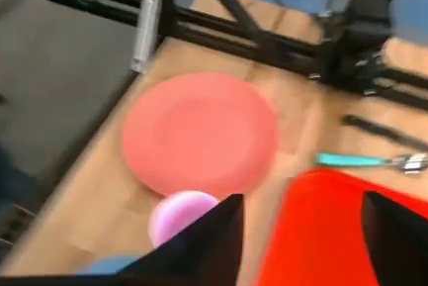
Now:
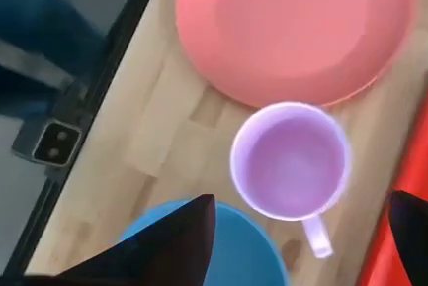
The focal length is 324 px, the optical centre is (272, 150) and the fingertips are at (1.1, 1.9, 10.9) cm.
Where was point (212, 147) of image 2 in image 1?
[137, 228]
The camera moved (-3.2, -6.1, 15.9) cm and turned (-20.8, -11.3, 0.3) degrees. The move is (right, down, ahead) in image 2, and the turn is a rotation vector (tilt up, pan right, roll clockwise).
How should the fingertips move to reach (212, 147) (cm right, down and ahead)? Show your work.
Same point in image 1: (137, 228)
Lens distortion: small
Corrected for the turn = (137, 228) rotated by (20.8, 11.3, -0.3) degrees = (210, 108)
Parallax in y = 108 - 147 = -39 px
Pixels from centre = 108 - 150 = -42 px
Depth = (focal length * move down - pixels from centre * move ahead) / parallax = (324 * (-6.1) - (-42) * 15.9) / (-39) = (-1976.4 - (-667.8)) / (-39) = -1308.6 / (-39) = 33.6 cm
Right of the camera = (x - centre x) * depth / focal length = (212 - 272) * 33.6 / 324 = -6.2 cm
Down from the camera = (y - centre y) * depth / focal length = (147 - 150) * 33.6 / 324 = -0.3 cm
Offset = (right, down, depth) - fingertips = (-6.2, -0.3, 33.6) - (1.1, 1.9, 10.9) = (-7.3, -2.2, 22.7) cm
Between the fingers? no
